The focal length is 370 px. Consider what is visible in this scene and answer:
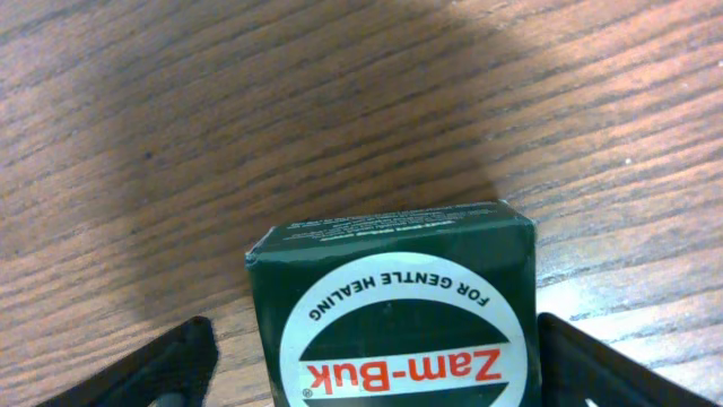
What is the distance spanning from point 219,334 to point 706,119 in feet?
0.49

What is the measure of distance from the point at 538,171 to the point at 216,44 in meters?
0.09

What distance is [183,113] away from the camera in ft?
0.34

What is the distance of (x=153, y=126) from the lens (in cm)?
10.4

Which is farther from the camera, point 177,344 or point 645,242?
point 645,242

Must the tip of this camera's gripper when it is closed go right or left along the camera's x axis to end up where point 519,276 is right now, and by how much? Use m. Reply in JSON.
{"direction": "right", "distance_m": 0.032}

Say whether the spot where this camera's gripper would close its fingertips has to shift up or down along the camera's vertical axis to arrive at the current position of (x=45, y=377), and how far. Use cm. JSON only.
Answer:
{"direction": "down", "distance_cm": 2.3}

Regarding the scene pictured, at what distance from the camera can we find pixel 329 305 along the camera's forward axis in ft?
0.25

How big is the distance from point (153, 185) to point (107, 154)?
0.02 meters

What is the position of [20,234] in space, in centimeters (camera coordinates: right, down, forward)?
(-10.7, 0.9, 11.2)

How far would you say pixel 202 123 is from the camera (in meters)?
0.10

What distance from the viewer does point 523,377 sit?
3.08 inches

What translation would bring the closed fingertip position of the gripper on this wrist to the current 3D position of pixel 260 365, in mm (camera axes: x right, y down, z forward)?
(-32, 17, 19)

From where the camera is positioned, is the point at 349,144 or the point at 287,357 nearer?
the point at 287,357

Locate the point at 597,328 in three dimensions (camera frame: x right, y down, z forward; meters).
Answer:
(0.067, 0.036, 0.105)

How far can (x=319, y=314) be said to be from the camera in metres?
0.08

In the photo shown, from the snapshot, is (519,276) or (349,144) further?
(349,144)

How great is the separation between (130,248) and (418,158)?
0.296 ft

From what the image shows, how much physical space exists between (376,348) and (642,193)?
0.08 metres

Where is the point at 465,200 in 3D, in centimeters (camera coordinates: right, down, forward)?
(2.8, -0.1, 10.1)

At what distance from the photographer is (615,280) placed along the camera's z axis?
0.10 metres

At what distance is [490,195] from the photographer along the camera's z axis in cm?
10.1

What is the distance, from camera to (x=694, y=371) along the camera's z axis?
0.344 ft

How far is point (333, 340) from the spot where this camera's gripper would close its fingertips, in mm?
19

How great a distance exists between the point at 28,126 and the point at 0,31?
2.6cm
